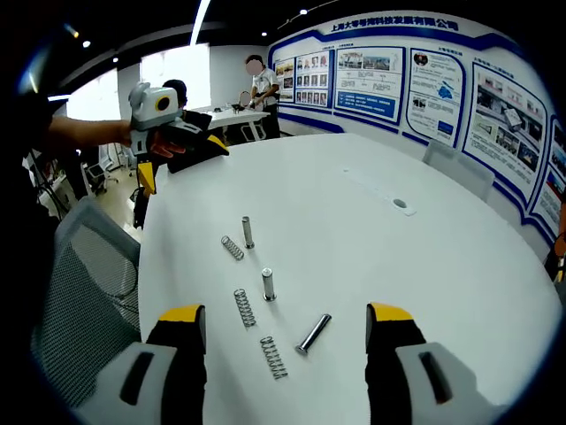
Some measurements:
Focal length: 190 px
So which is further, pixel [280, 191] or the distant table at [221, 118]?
the distant table at [221, 118]

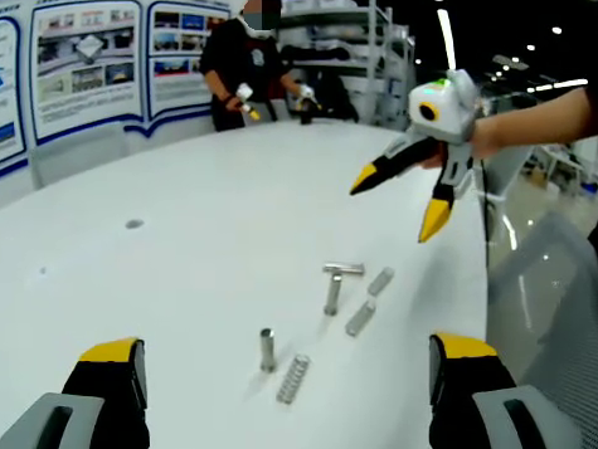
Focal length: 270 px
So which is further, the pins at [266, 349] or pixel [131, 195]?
pixel [131, 195]

